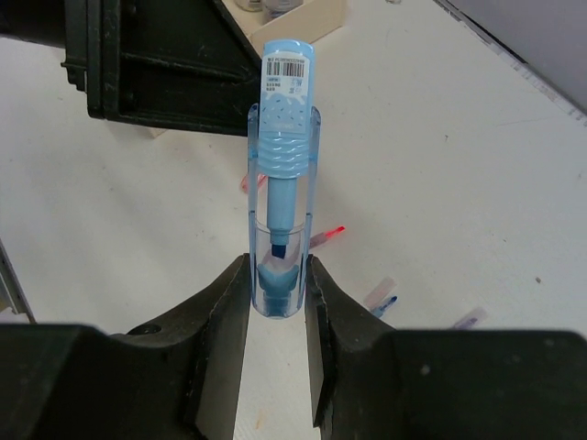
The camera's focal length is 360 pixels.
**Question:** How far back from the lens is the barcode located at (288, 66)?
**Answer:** Looks like 12.6 centimeters.

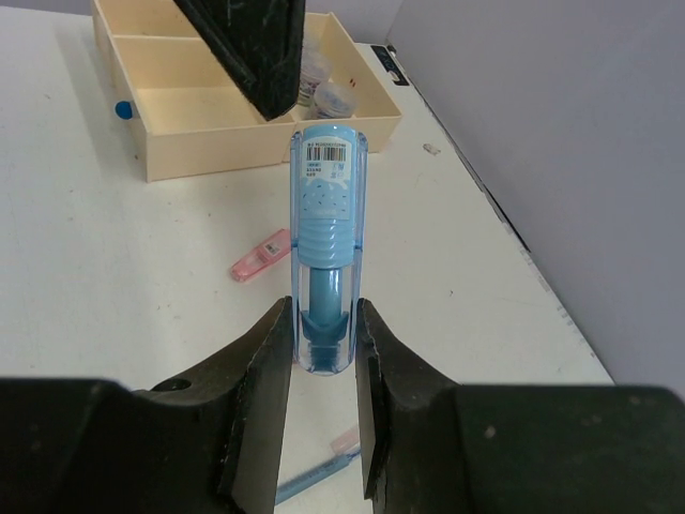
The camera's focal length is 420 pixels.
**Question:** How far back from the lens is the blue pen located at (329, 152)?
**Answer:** Looks like 13.6 centimeters.

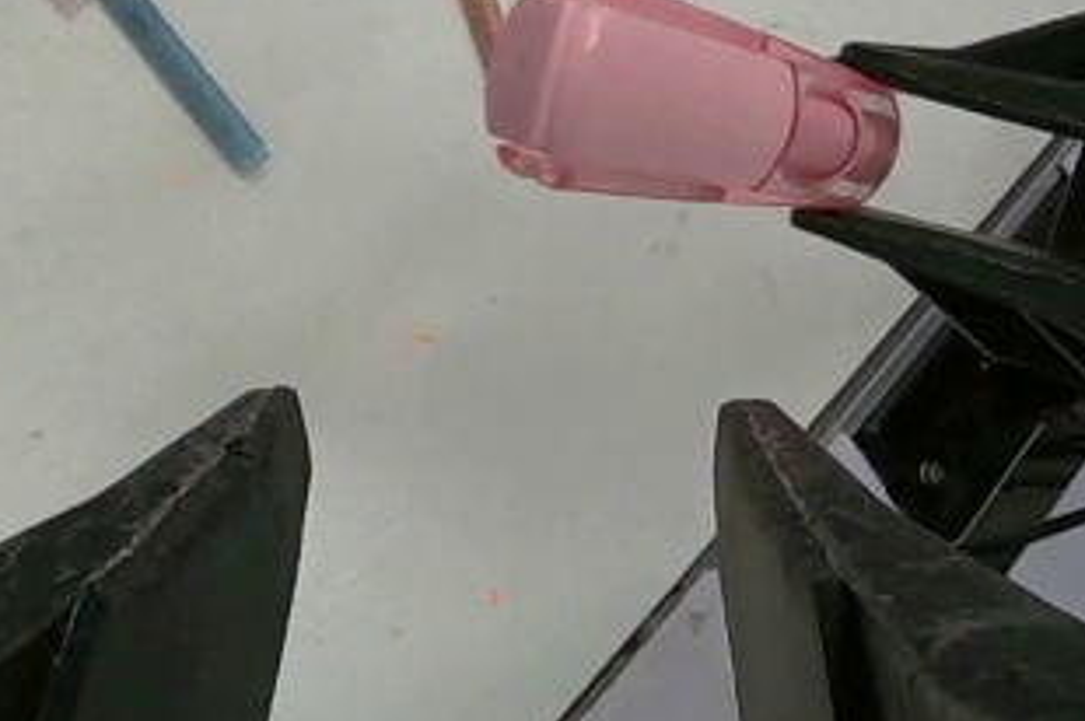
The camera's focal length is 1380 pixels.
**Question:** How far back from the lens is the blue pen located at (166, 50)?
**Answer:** Looks like 45.5 centimeters.

